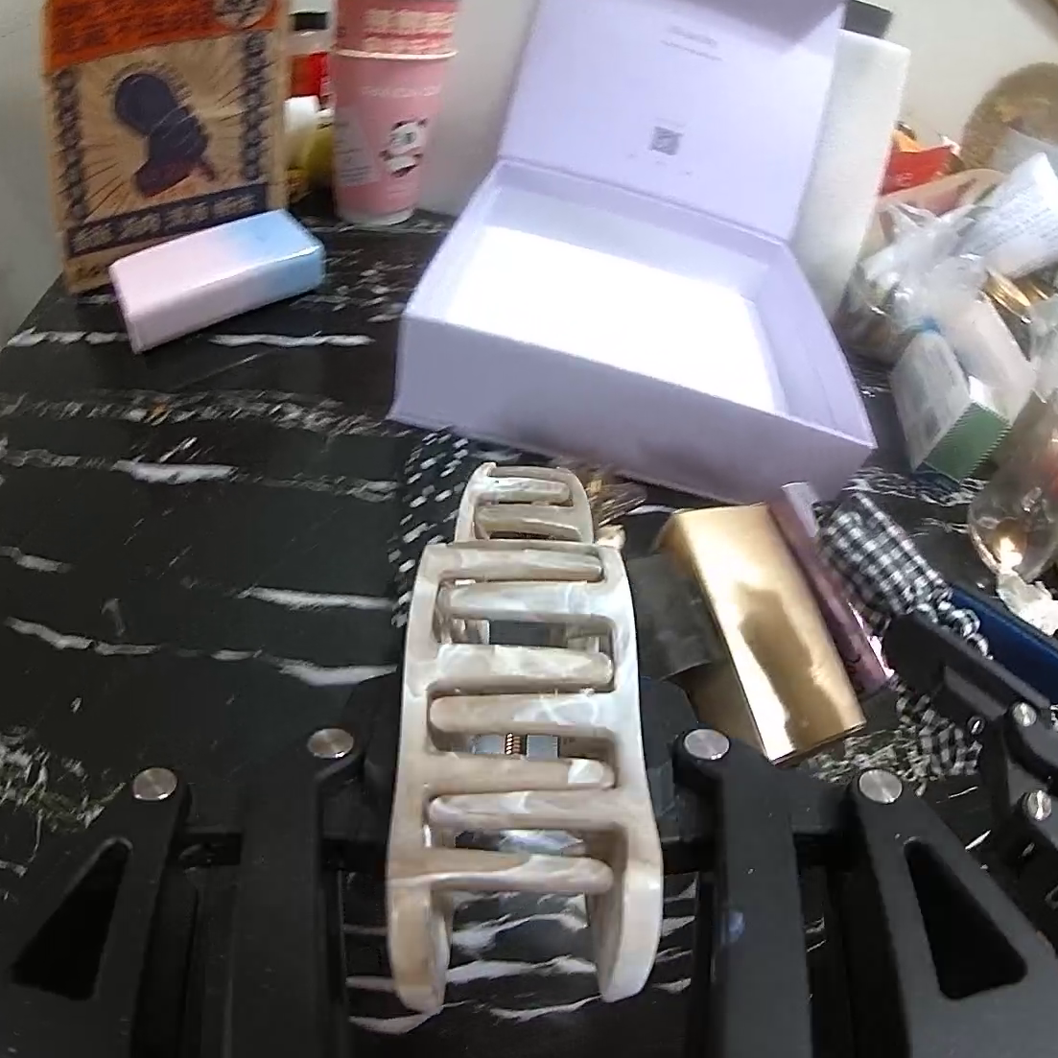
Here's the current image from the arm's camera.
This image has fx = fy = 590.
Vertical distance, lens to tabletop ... 0.197 meters
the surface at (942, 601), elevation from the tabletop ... 0.095 meters
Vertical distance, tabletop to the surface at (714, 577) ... 0.037 meters
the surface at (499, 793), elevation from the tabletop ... 0.120 meters
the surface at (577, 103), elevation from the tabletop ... 0.109 meters
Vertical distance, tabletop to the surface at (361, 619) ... 0.000 meters
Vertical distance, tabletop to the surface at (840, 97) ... 0.182 meters
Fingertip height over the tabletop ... 0.077 meters
